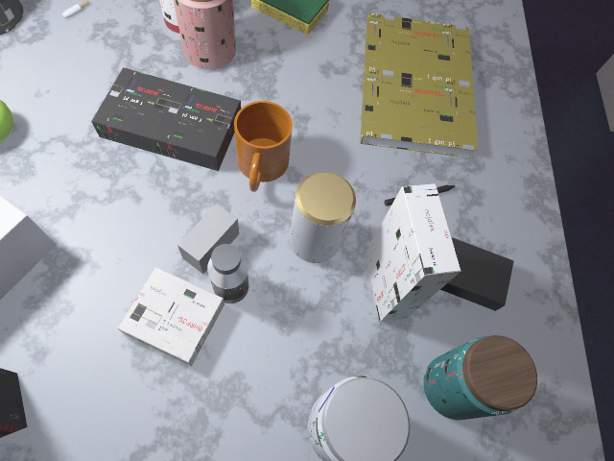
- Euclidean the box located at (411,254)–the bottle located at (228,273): 18.7 centimeters
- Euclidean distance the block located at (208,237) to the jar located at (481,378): 32.8 centimeters
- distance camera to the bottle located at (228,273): 49.5 centimeters
